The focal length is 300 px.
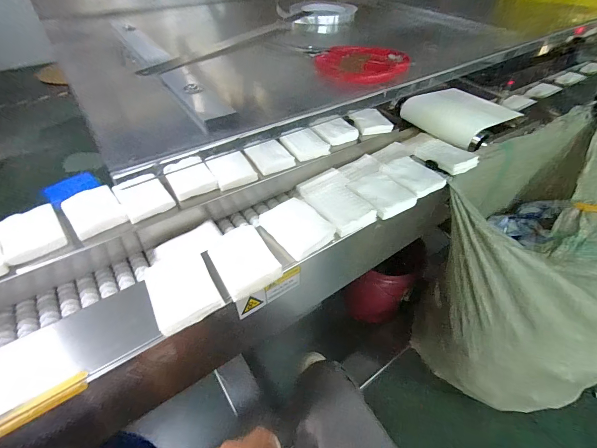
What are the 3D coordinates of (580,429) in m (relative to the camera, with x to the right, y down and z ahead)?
(0.978, 0.712, 1.050)

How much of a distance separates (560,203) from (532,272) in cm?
48.6

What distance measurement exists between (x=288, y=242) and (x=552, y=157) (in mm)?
902

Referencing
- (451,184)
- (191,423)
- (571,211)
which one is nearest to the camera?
(451,184)

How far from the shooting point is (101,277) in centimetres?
49.3

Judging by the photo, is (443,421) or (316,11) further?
(443,421)

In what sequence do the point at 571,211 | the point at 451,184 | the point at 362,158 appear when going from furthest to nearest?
1. the point at 571,211
2. the point at 362,158
3. the point at 451,184

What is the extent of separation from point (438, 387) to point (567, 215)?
0.833 m

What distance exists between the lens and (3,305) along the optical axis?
448 mm

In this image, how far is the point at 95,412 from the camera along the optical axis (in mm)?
647

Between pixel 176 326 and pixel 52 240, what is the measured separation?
26.1cm

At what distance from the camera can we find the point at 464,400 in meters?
1.183

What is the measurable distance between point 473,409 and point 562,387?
1.422ft

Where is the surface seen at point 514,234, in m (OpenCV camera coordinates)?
(0.665, 0.032, 0.933)

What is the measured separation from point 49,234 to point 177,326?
270mm

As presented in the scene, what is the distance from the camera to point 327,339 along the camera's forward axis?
3.869ft

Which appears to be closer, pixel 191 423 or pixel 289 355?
pixel 191 423

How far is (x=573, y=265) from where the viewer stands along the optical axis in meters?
0.784

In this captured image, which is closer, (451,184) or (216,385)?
(451,184)

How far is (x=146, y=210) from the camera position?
493 mm

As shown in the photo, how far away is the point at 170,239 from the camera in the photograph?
1.737 feet

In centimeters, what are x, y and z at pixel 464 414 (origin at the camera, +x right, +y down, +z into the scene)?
(63.9, 73.4, 116.7)

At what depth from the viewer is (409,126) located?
820 millimetres
